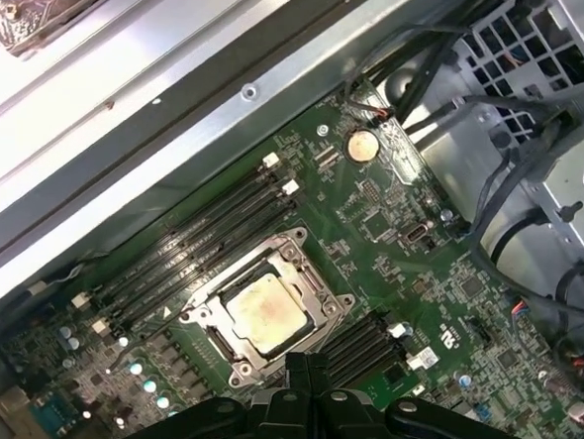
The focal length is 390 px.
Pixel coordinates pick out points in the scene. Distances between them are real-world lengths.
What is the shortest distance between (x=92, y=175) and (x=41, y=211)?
0.058 feet

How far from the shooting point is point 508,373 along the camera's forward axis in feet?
0.912

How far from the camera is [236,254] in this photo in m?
0.258

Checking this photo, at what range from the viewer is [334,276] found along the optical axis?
0.265 meters

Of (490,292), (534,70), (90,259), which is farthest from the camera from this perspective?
(490,292)

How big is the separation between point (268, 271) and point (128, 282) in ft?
0.305

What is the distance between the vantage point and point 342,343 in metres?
0.264

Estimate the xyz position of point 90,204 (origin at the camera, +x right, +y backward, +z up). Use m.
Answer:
(-0.056, -0.107, 0.004)

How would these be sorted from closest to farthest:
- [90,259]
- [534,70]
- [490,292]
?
1. [534,70]
2. [90,259]
3. [490,292]

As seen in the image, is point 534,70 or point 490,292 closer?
point 534,70

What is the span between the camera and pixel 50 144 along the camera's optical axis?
0.895 ft

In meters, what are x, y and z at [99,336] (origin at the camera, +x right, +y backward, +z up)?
(-0.129, -0.258, -0.078)

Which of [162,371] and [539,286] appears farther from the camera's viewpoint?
[539,286]

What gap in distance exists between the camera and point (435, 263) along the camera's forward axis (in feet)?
0.883

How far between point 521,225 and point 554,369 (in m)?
0.105

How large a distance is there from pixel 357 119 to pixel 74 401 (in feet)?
0.880

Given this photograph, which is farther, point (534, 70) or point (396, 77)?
point (396, 77)

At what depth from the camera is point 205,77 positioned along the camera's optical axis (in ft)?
0.348

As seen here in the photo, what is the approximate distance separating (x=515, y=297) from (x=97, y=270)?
277mm

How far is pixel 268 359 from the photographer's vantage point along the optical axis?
0.260 meters

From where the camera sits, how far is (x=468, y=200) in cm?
28.1

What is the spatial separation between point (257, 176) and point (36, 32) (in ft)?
0.605

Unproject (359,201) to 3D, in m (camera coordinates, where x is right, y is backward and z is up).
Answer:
(0.045, -0.263, 0.012)
